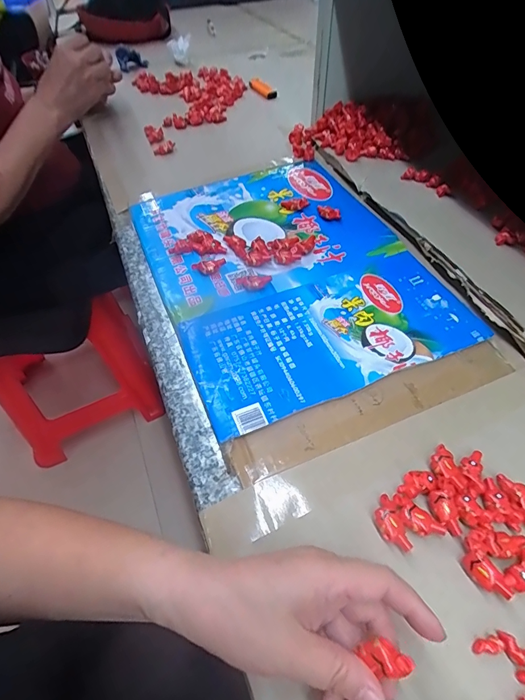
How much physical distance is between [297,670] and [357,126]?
66.2 centimetres

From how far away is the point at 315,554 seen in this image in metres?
0.218

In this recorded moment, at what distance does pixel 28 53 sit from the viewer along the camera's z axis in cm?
146.0

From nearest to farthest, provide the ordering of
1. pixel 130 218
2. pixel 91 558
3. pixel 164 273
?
pixel 91 558 < pixel 164 273 < pixel 130 218

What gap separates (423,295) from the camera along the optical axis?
0.430 m

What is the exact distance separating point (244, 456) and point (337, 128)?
52.9 centimetres

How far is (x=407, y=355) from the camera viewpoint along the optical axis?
0.379m

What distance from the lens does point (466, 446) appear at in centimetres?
32.0

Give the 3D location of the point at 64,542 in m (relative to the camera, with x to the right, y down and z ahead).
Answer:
(-0.127, 0.123, 0.252)

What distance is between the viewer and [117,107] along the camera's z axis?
0.757m

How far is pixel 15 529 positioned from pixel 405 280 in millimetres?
424

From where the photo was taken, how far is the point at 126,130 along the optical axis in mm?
748

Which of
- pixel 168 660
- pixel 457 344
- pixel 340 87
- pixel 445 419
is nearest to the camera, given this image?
pixel 168 660

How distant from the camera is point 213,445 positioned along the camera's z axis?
0.337m

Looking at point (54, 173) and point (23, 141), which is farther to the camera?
point (54, 173)

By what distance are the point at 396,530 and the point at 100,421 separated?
102.9cm

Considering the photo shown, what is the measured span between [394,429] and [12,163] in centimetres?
62.5

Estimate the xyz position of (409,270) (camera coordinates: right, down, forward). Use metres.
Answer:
(0.169, -0.091, 0.453)

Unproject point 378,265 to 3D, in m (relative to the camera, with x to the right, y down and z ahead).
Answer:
(0.135, -0.099, 0.459)

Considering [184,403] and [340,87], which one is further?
[340,87]

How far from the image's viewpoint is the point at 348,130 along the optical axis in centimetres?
59.8

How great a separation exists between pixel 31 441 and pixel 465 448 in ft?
3.709
